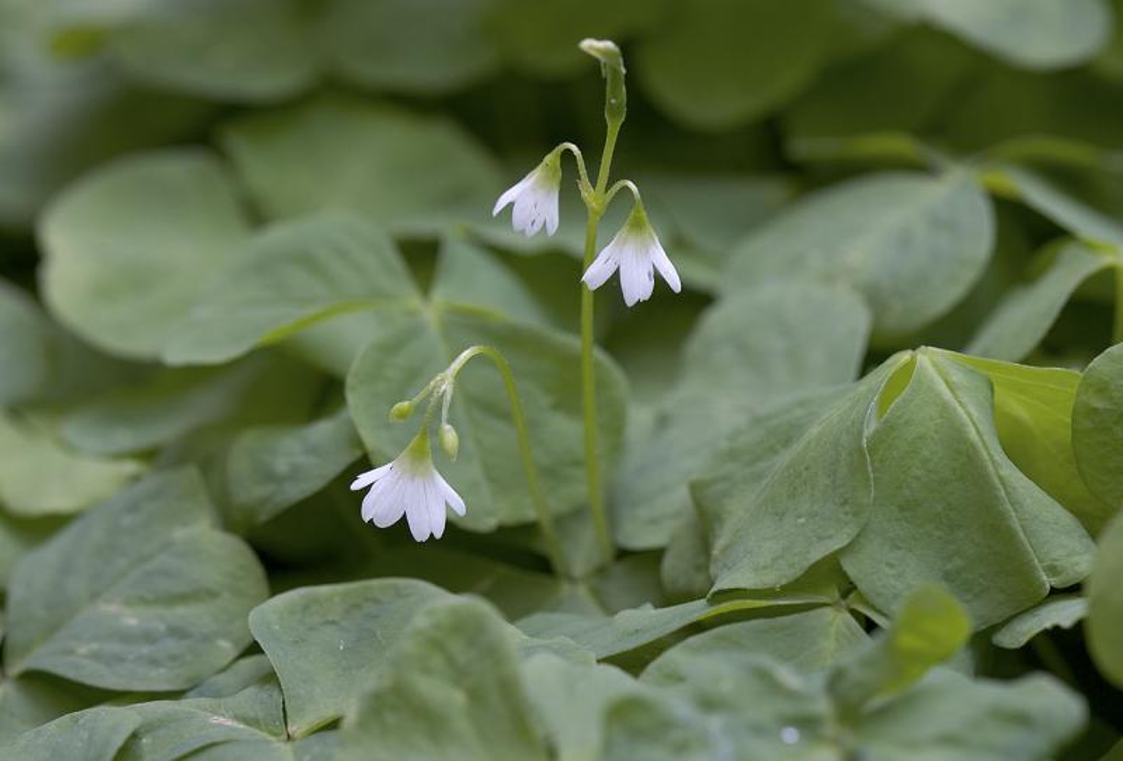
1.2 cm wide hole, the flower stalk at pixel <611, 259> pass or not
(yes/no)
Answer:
no
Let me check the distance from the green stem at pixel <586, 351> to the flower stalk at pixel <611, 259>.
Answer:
2.5 cm
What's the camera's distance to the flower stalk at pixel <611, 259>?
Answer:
31.8 cm
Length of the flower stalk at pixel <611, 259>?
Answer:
8.7 cm
